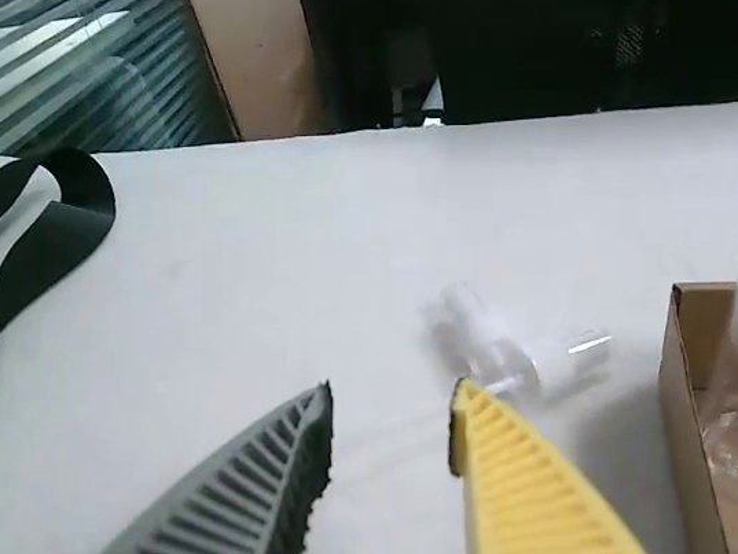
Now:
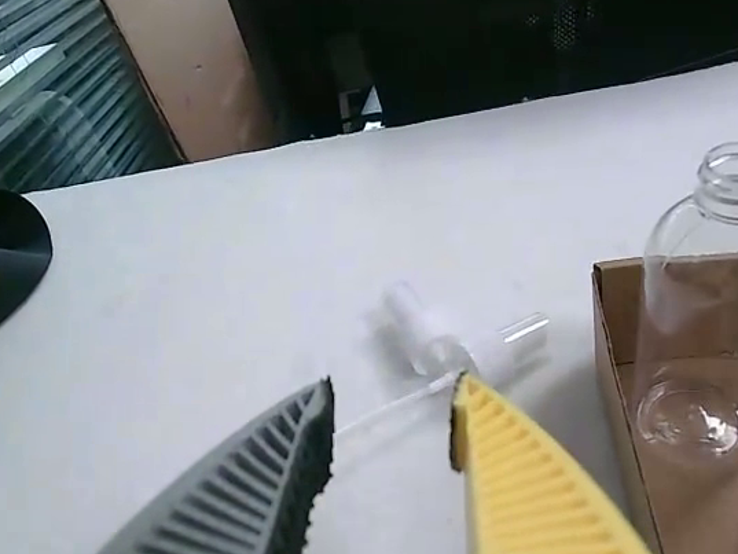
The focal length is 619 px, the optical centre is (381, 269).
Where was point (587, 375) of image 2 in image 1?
[648, 397]
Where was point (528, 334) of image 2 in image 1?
[590, 348]
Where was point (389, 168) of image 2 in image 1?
[454, 166]
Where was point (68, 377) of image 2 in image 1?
[125, 337]
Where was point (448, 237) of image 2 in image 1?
[511, 241]
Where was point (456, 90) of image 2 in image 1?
[523, 93]
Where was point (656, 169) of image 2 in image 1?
[732, 195]
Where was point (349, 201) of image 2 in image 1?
[412, 195]
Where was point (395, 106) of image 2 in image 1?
[456, 104]
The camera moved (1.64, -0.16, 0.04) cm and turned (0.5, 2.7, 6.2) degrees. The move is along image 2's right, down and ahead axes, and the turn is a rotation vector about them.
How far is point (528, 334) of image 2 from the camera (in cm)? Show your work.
In image 1: (590, 348)
Lens distortion: small
With the camera's turn undone = (590, 348) rotated by (-0.5, -2.7, -6.2) degrees = (566, 331)
Parallax in x = 566 - 528 = 38 px
Pixels from centre = 566 - 381 = 185 px
Depth = (focal length × move right - pixels from centre × move ahead) / parallax = (619 × 1.64 - 185 × 0.04) / 38 = (1015.16 - 7.4) / 38 = 1007.76 / 38 = 26.5 cm
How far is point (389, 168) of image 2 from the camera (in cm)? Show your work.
In image 1: (454, 166)
Lens distortion: small
With the camera's turn undone = (454, 166) rotated by (-0.5, -2.7, -6.2) degrees = (413, 166)
Parallax in x = 413 - 389 = 24 px
Pixels from centre = 413 - 381 = 32 px
Depth = (focal length × move right - pixels from centre × move ahead) / parallax = (619 × 1.64 - 32 × 0.04) / 24 = (1015.16 - 1.28) / 24 = 1013.88 / 24 = 42.2 cm
